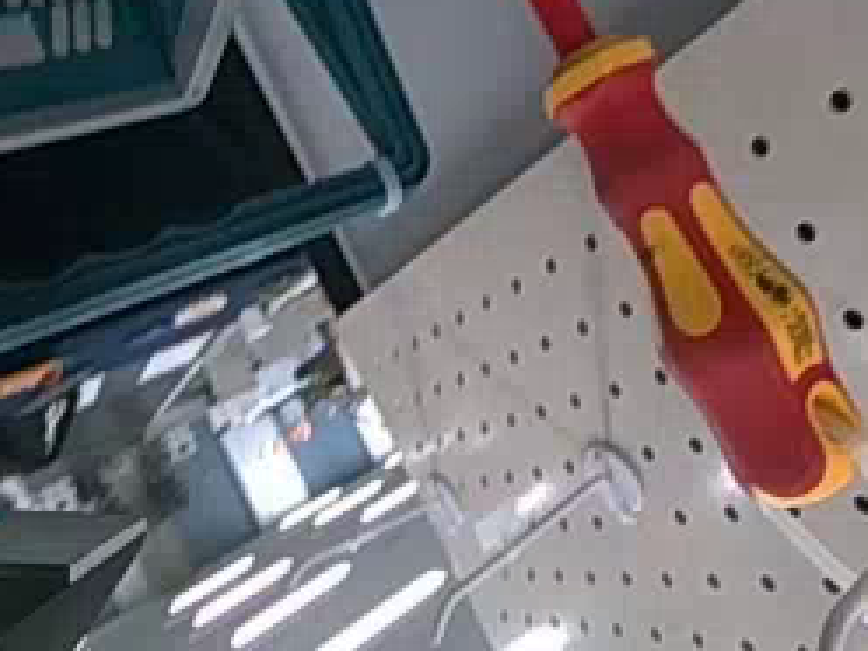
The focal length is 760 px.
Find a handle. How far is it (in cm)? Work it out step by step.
Position in the image: (736, 309)
Edges: (596, 42), (824, 499)
Size in pixels = √((824 - 596)² + (499 - 42)²) = 511 px
Physical size ≈ 9.7 cm
Distance from the camera = focal length · physical size / size in pixels = 760 · 9.7 / 511 = 14.4 cm
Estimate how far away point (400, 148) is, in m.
0.227
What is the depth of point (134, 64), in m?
0.350
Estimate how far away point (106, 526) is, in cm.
12.8
